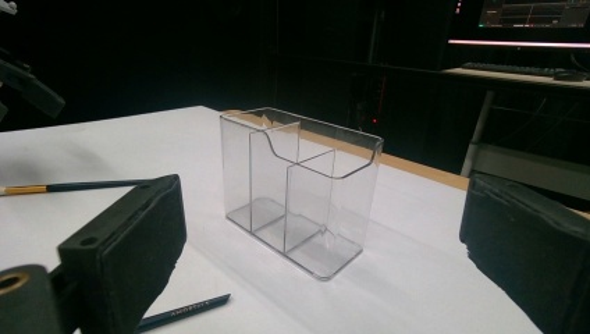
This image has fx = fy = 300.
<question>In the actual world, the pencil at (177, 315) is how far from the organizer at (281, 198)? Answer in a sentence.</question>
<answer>The pencil at (177, 315) and the organizer at (281, 198) sit about 10.3 cm from each other.</answer>
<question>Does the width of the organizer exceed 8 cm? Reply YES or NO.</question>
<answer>YES</answer>
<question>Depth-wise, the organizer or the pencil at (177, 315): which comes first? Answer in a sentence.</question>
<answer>Comparing how far the organizer and the pencil at (177, 315) are from the camera, the nearer is the pencil.</answer>
